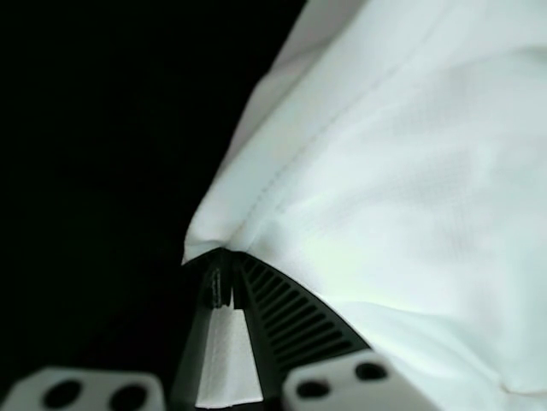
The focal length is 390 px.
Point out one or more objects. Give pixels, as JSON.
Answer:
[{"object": "shirt", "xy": [385, 171]}]

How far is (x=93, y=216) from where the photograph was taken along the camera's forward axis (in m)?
0.133

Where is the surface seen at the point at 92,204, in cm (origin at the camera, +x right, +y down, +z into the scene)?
(-6.1, 0.0, 13.1)

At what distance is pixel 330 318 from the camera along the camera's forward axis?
0.336 feet

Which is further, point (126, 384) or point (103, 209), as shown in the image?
point (103, 209)

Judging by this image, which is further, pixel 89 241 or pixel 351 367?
pixel 89 241

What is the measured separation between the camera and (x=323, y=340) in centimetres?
9.7

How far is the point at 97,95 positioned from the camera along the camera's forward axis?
0.119m

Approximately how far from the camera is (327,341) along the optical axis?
97mm

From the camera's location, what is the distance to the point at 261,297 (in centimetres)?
11.1

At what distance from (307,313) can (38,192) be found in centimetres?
9.4

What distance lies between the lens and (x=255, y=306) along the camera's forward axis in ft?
0.357

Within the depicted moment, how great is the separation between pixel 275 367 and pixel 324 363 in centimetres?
1.2

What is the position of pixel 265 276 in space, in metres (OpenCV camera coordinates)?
(-0.002, 0.022, 0.118)

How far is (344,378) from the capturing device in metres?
0.082

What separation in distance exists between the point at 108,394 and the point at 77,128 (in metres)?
0.082

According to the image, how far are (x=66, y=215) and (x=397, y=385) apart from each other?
0.369 ft
